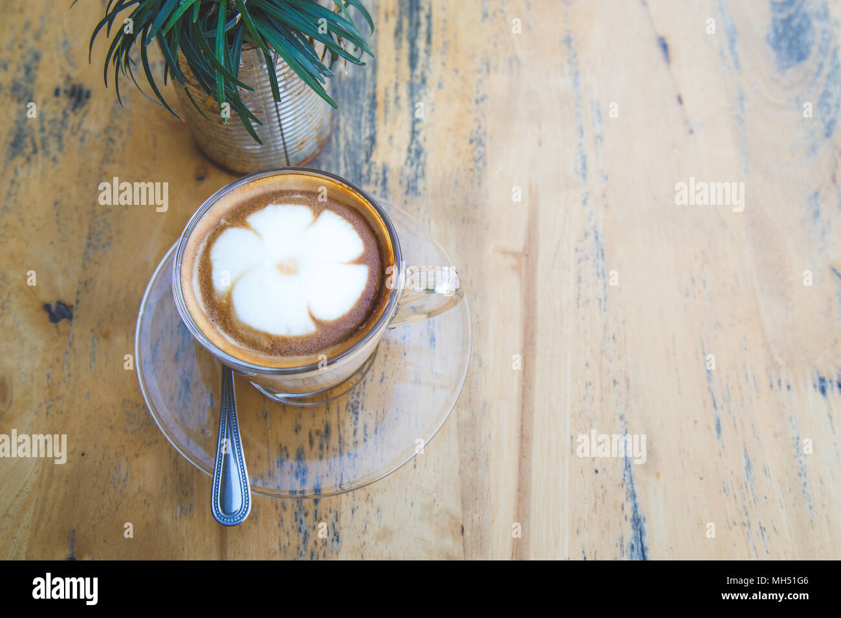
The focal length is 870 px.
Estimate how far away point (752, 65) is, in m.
0.448
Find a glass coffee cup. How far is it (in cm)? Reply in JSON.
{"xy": [356, 357], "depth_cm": 34.4}
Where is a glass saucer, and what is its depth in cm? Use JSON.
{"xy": [321, 428], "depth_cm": 37.7}
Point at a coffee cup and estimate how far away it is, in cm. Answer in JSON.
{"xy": [299, 281], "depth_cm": 34.9}
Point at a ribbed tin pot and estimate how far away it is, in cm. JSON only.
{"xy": [278, 119], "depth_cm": 38.4}
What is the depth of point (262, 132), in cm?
38.8
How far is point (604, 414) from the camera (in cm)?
39.2
